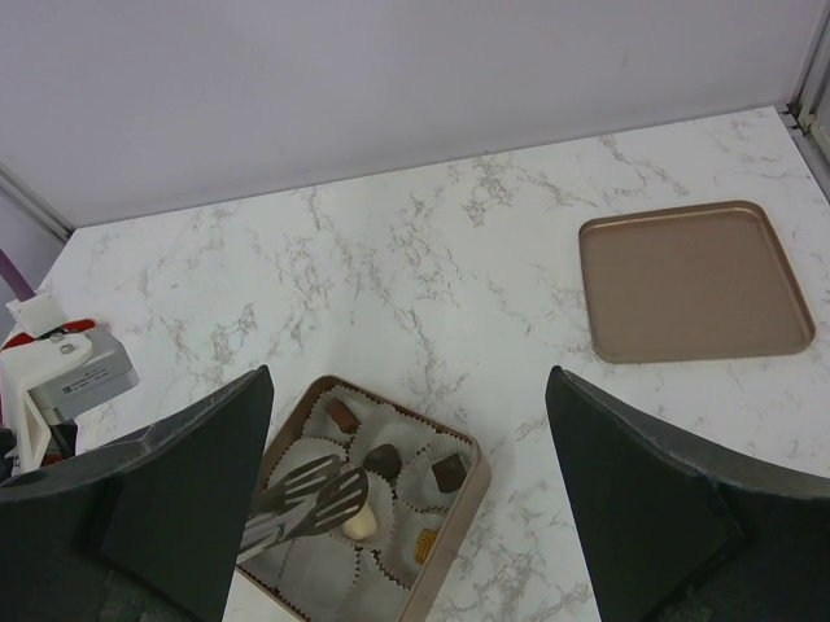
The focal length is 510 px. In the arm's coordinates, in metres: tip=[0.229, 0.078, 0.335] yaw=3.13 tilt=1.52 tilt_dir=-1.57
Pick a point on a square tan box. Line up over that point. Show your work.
Square tan box: at (462, 512)
Going straight down, the gripper lands at: (527, 577)
Offset right in the picture ≈ -0.042 m
Offset up in the picture ≈ 0.045 m
Picture right, in the arm's axes = (cos(yaw), sin(yaw)) = (cos(3.13), sin(3.13)) = (-1.000, 0.012)
Picture up, in the arm's axes = (-sin(yaw), cos(yaw)) = (-0.012, -1.000)
Move = offset right · picture right + offset up · picture up = -0.042 · (-1.000, 0.012) + 0.045 · (-0.012, -1.000) = (0.041, -0.046) m
Target = tip + move = (0.229, 0.078) + (0.041, -0.046) = (0.270, 0.032) m
Distance to move = √(0.041² + (-0.046)²) = 0.062 m
Lined up to begin with (within 0.02 m)? 0.062 ≥ 0.02, so no
